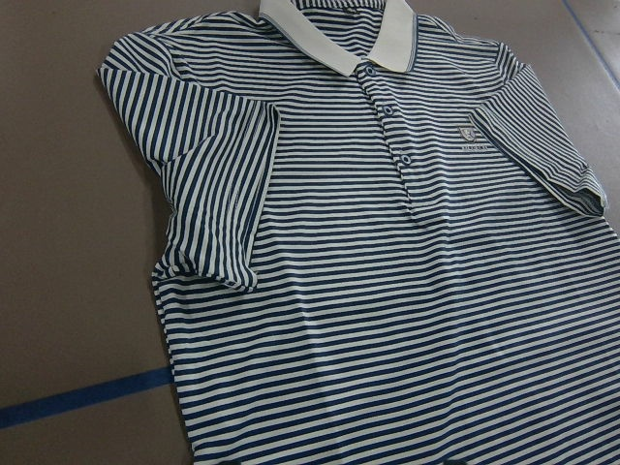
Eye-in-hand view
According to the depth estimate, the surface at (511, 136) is 474 mm from the camera.
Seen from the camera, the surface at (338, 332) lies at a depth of 304 mm.
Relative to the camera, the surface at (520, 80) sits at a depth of 518 mm.
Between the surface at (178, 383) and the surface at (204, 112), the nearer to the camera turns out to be the surface at (178, 383).
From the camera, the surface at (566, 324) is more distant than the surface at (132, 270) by 101 mm.
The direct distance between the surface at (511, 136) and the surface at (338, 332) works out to 308 mm.
